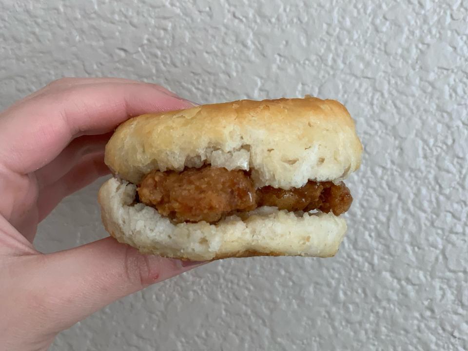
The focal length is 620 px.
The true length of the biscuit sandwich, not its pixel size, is 83 mm.
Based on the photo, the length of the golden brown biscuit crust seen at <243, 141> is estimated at 79 mm.
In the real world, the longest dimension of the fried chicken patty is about 68 mm.
